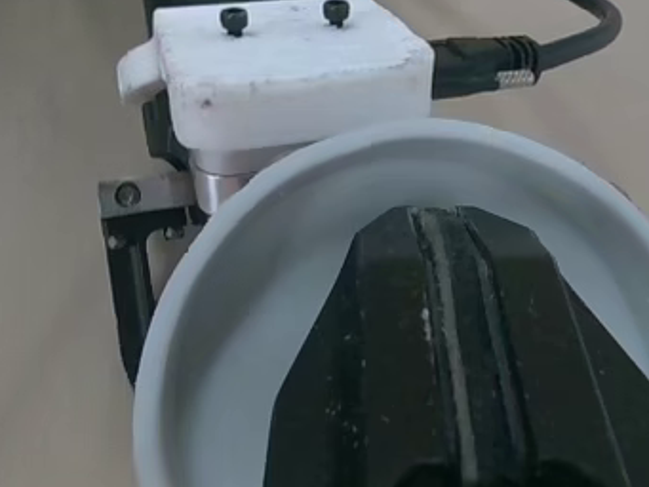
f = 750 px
### Not the pixel distance, the real one: how far is pixel 265,54 from pixel 404,175, in m? Tell me briefly.
Around 0.051 m, point to point.

### How far back from the lens is pixel 14,130, in m? Tell me briefly.
0.217 m from the camera.

### Find the depth of pixel 265,54. [m] Tell me briefly.
It's 0.131 m away.

### I want to know how far pixel 404,175 is from the camera. [m] Tell me briefly.
Pixel 404,175 sits about 0.093 m away.

### Is it pixel 126,324 or pixel 505,299 that's closer to the camera? Tell me briefly.
It's pixel 505,299.

### please estimate depth for pixel 326,360
[m] Tell me briefly.
About 0.071 m from the camera.

